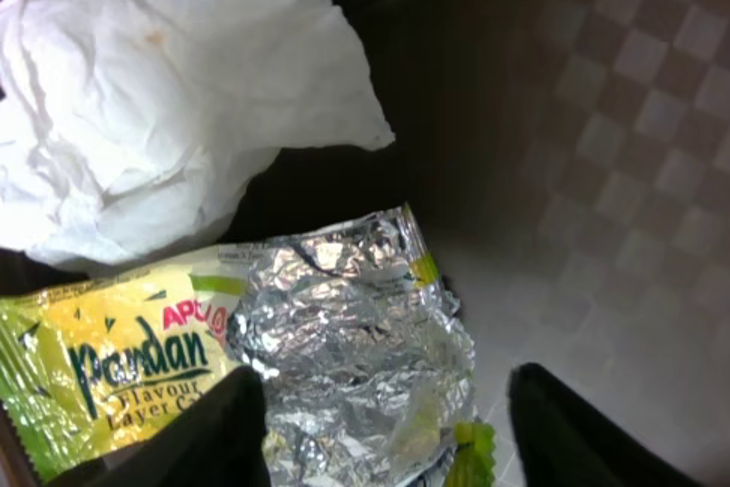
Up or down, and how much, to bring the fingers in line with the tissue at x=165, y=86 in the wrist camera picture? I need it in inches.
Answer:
Up: 2.0 inches
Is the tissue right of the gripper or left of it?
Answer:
Left
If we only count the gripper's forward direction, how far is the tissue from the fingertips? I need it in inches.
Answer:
1.6 inches
